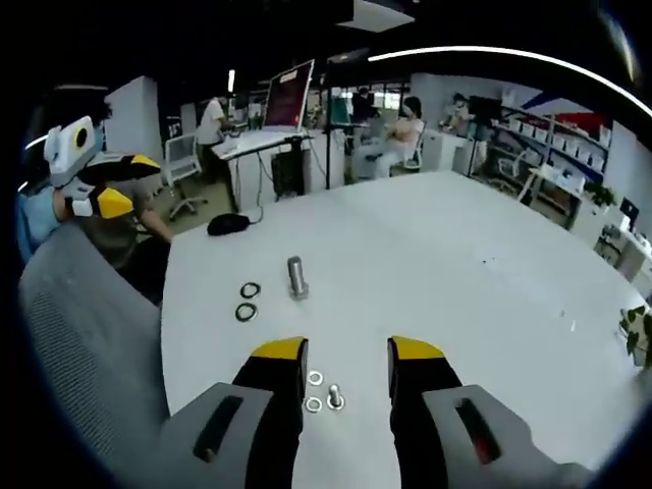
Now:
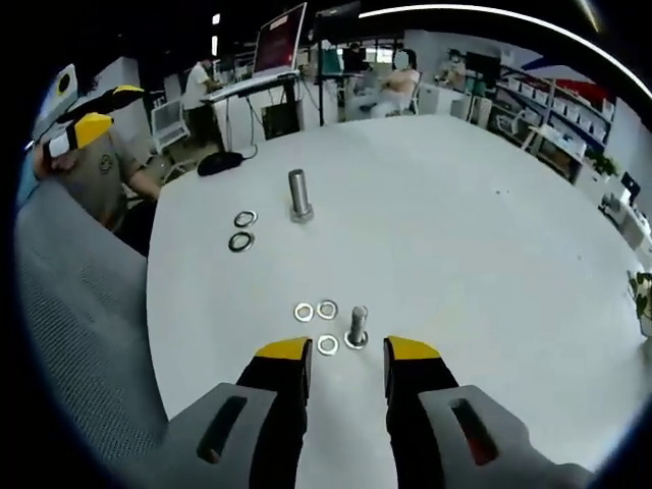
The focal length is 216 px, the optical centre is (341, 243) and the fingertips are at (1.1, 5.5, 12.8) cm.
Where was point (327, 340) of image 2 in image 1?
[313, 401]
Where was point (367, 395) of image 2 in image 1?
[355, 438]
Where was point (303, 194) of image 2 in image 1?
[300, 279]
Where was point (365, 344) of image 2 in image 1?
[343, 407]
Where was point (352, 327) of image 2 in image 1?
[331, 396]
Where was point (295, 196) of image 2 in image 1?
[294, 279]
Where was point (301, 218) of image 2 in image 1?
[297, 296]
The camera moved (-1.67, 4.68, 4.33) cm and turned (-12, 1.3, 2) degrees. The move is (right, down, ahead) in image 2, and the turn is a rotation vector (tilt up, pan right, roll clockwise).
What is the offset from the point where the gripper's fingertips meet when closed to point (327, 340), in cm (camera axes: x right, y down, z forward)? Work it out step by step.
In image 1: (313, 401)
Lens distortion: too large to triangulate
Depth by eye ~ 16.9 cm
Right of the camera ~ -1.2 cm
Down from the camera ~ 8.2 cm
From the fingertips = (right, down, depth) - fingertips = (-1.2, 8.2, 16.9) - (1.1, 5.5, 12.8) = (-2.3, 2.7, 4.1) cm
Between the fingers? no
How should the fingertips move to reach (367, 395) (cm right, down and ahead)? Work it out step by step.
In image 1: (355, 438)
Lens distortion: too large to triangulate
Depth by eye ~ 13.5 cm
Right of the camera ~ 2.0 cm
Down from the camera ~ 11.7 cm
From the fingertips = (right, down, depth) - fingertips = (2.0, 11.7, 13.5) - (1.1, 5.5, 12.8) = (0.9, 6.2, 0.7) cm
Between the fingers? no
